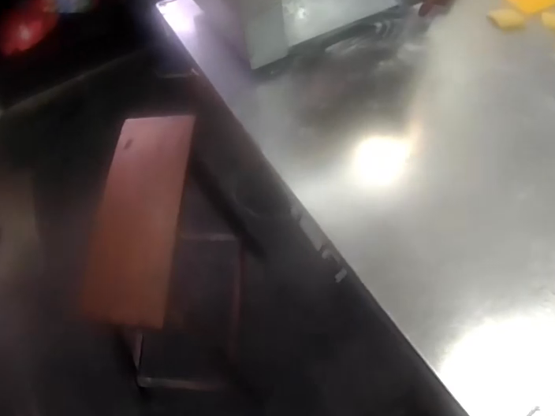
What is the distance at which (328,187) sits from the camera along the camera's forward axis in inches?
30.04

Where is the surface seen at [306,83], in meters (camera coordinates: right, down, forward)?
(0.053, -0.233, 0.886)

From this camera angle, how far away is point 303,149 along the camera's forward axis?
0.808 metres

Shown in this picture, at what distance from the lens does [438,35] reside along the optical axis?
0.950m

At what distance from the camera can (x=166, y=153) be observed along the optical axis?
3.494 ft

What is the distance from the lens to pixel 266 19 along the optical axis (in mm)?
835

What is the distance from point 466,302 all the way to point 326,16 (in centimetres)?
63.3

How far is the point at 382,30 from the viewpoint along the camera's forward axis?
0.961 m

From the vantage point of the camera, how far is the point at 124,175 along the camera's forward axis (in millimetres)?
1038

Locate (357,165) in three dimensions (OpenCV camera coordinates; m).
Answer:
(0.128, -0.067, 0.769)

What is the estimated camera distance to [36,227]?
1.809 metres

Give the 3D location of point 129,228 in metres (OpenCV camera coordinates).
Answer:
(-0.297, 0.046, 0.949)

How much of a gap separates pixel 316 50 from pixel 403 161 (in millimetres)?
316

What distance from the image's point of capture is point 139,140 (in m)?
1.100
